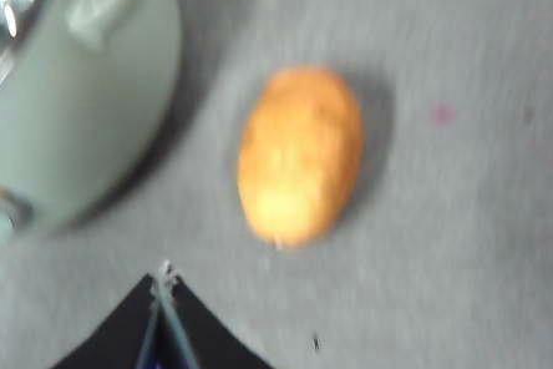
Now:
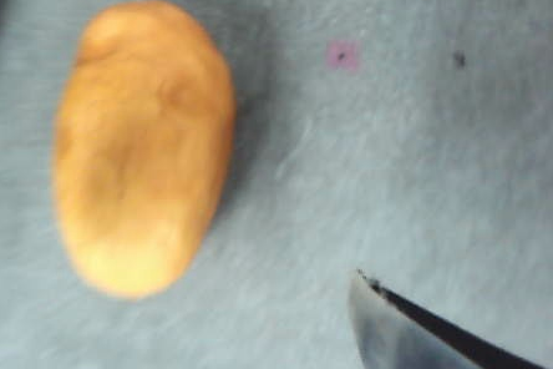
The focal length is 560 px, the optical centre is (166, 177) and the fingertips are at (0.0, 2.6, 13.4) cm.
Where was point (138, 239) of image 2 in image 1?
[292, 189]
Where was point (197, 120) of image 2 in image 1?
[334, 129]
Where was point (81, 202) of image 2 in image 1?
[257, 171]
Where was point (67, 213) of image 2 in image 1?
[246, 180]
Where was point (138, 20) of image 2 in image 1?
[300, 78]
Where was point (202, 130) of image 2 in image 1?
[338, 136]
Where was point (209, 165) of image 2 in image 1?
[342, 159]
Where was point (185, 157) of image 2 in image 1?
[325, 148]
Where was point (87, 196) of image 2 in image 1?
[261, 166]
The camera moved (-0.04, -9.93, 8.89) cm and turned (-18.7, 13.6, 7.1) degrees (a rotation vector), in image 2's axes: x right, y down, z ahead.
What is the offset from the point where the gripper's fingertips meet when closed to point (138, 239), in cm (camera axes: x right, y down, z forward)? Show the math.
Match in image 1: (292, 189)
Lens distortion: small
With the camera's turn undone = (292, 189) rotated by (18.7, -13.6, -7.1) degrees = (148, -6)
Disparity in y = -6 − 239 = -245 px
Pixels from centre = -6 − 177 = -183 px
Depth = (focal length × move down − pixels from centre × move ahead) ÷ disparity = (560 × (-9.93) − (-183) × 8.89) ÷ (-245) = (-5560.8 − (-1626.87)) ÷ (-245) = -3933.93 ÷ (-245) = 16.1 cm
Right of the camera = (x − centre x) × depth ÷ focal length = (138 − 166) × 16.1 ÷ 560 = -0.8 cm
Down from the camera = (y − centre y) × depth ÷ focal length = (239 − 177) × 16.1 ÷ 560 = 1.8 cm
From the fingertips = (right, down, depth) − fingertips = (-0.8, 1.8, 16.1) − (0.0, 2.6, 13.4) = (-0.8, -0.8, 2.7) cm
Between the fingers? no
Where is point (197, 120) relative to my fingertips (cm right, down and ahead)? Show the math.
Match in image 1: (334, 129)
Lens distortion: small
With the camera's turn undone = (334, 129) rotated by (18.7, -13.6, -7.1) degrees = (185, -75)
Disparity in y = -75 − 120 = -195 px
Pixels from centre = -75 − 177 = -252 px
Depth = (focal length × move down − pixels from centre × move ahead) ÷ disparity = (560 × (-9.93) − (-252) × 8.89) ÷ (-195) = (-5560.8 − (-2240.28)) ÷ (-195) = -3320.52 ÷ (-195) = 17.0 cm
Right of the camera = (x − centre x) × depth ÷ focal length = (197 − 166) × 17.0 ÷ 560 = 0.9 cm
Down from the camera = (y − centre y) × depth ÷ focal length = (120 − 177) × 17.0 ÷ 560 = -1.7 cm
From the fingertips = (right, down, depth) − fingertips = (0.9, -1.7, 17.0) − (0.0, 2.6, 13.4) = (0.9, -4.3, 3.6) cm
Between the fingers? no
